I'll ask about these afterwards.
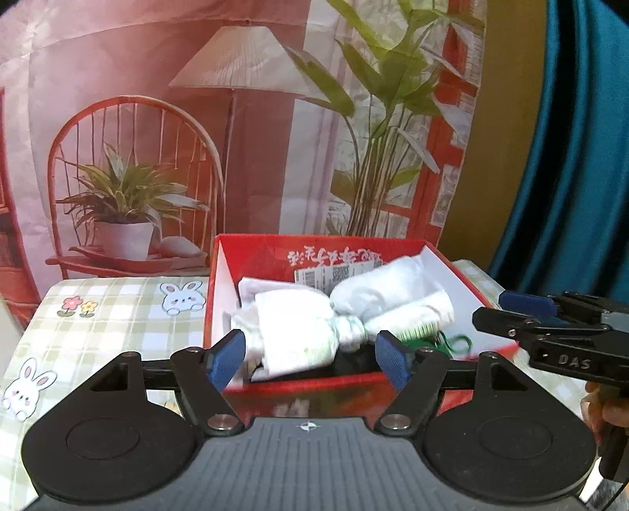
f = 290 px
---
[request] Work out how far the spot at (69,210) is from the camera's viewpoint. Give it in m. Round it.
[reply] Around 0.45m.
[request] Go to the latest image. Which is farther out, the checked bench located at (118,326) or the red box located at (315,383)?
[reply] the checked bench
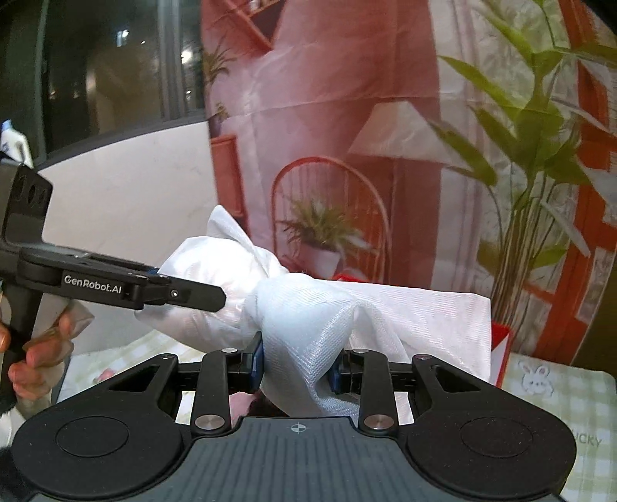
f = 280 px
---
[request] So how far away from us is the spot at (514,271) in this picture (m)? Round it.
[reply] About 0.45m from the camera.
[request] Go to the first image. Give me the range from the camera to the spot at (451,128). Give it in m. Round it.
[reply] Roughly 0.50m.
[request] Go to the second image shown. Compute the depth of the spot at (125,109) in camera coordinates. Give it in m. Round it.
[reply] Close to 1.02m.
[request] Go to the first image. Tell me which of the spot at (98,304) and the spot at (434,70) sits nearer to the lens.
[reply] Closer: the spot at (98,304)
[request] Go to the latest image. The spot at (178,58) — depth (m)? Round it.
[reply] I'd say 1.04m.
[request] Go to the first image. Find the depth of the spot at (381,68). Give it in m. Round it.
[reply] The spot at (381,68) sits about 0.42m away.
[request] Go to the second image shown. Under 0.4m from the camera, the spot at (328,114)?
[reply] No
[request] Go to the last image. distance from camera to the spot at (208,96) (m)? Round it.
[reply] Depth: 0.93m.
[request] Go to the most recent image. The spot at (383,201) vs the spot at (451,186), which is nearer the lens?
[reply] Going with the spot at (451,186).
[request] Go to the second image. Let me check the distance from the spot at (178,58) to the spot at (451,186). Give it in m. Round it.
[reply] My estimate is 1.35m.
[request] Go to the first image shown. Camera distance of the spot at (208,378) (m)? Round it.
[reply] It's roughly 0.08m from the lens.
